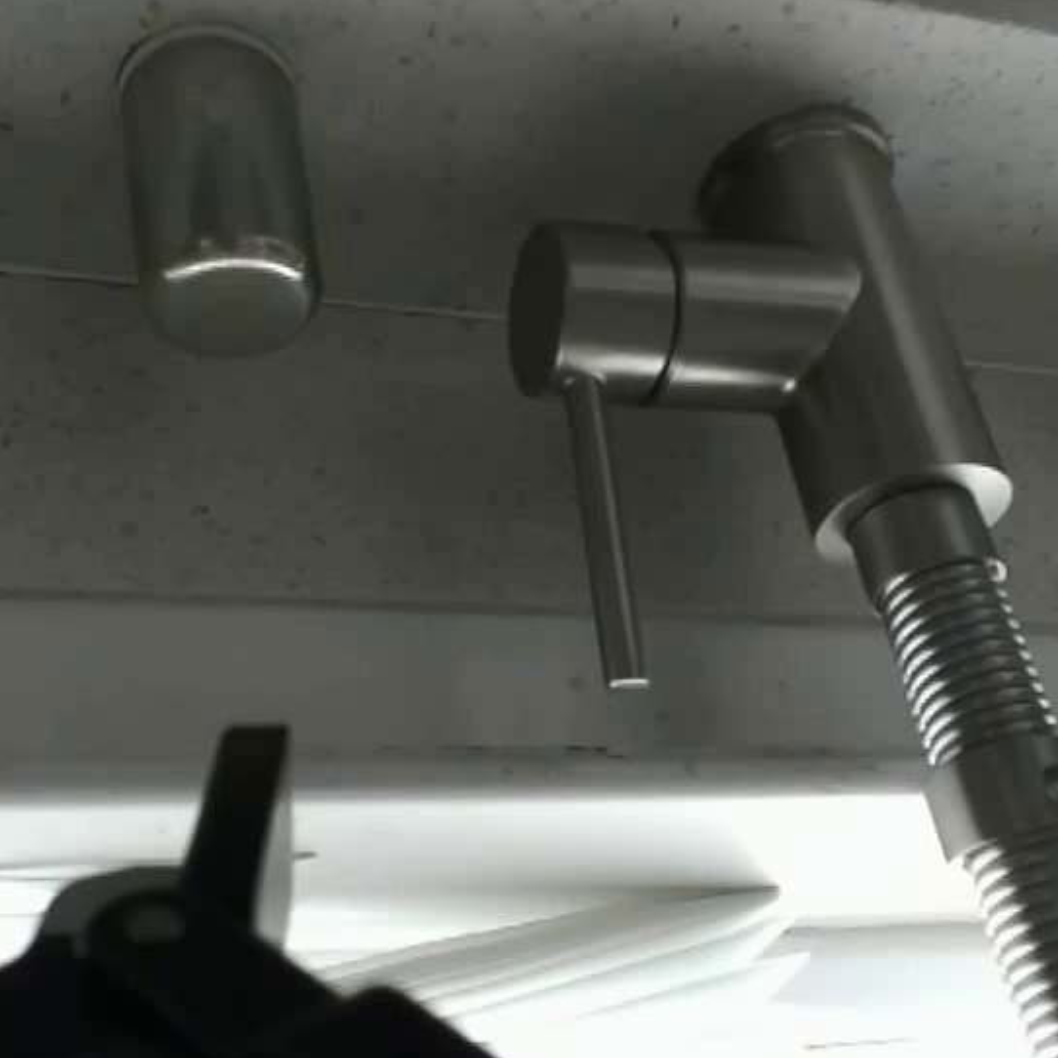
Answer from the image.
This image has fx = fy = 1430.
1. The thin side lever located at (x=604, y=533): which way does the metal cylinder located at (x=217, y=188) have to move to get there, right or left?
Right.
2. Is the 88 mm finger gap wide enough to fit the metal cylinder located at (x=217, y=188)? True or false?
True.
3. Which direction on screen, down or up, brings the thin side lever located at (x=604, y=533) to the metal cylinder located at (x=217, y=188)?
Up.
